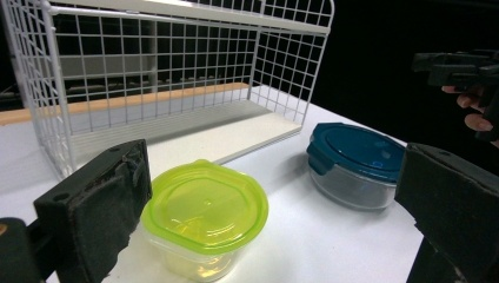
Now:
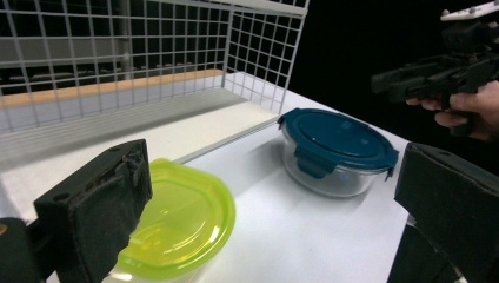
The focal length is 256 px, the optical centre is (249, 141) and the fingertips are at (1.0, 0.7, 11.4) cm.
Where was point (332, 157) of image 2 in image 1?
[357, 169]
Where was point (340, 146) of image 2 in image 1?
[366, 159]
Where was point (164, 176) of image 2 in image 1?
[205, 174]
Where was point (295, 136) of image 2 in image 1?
[323, 147]
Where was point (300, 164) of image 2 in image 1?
[325, 174]
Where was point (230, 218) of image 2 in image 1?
[263, 213]
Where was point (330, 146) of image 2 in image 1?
[356, 159]
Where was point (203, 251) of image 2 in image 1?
[239, 237]
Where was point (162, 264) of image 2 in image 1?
[205, 244]
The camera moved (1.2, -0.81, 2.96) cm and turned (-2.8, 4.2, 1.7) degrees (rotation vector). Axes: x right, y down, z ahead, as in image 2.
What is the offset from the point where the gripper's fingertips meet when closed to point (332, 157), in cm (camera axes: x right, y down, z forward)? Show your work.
Match in image 1: (357, 169)
Lens distortion: small
Corrected for the turn = (357, 169) rotated by (2.8, -4.2, -1.7) degrees = (336, 153)
Disparity in x = 336 - 332 = 4 px, too small to triangulate
Depth by eye: about 28.3 cm
Right of the camera = (x - centre x) * depth / focal length = (332 - 249) * 28.3 / 256 = 9.2 cm
Down from the camera = (y - centre y) * depth / focal length = (157 - 141) * 28.3 / 256 = 1.8 cm
From the fingertips = (right, down, depth) - fingertips = (9.2, 1.8, 28.3) - (1.0, 0.7, 11.4) = (8.2, 1.1, 16.9) cm
Would the fingertips close on that exact spot? no
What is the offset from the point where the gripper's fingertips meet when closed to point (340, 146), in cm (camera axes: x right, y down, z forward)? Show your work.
Match in image 1: (366, 159)
Lens distortion: small
Corrected for the turn = (366, 159) rotated by (2.8, -4.2, -1.7) degrees = (344, 143)
Disparity in x = 344 - 340 = 4 px, too small to triangulate
Depth by eye: about 30.4 cm
Right of the camera = (x - centre x) * depth / focal length = (340 - 249) * 30.4 / 256 = 10.8 cm
Down from the camera = (y - centre y) * depth / focal length = (146 - 141) * 30.4 / 256 = 0.6 cm
From the fingertips = (right, down, depth) - fingertips = (10.8, 0.6, 30.4) - (1.0, 0.7, 11.4) = (9.8, -0.1, 19.0) cm
Would the fingertips close on that exact spot? no
